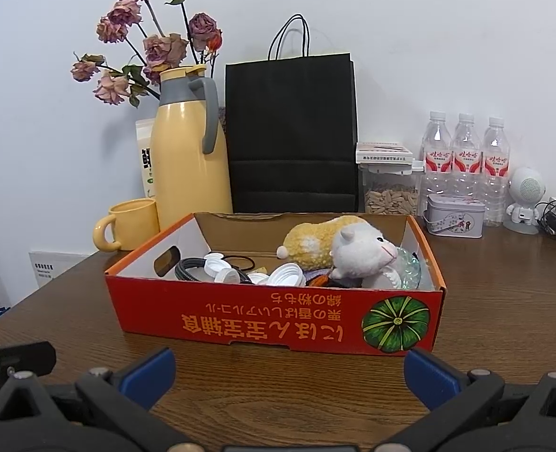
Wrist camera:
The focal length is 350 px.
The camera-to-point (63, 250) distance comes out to 109.0 cm.
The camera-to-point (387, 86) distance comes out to 67.2 cm.
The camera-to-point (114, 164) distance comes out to 91.9 cm.
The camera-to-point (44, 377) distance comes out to 26.9 cm.
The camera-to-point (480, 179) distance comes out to 61.7 cm.
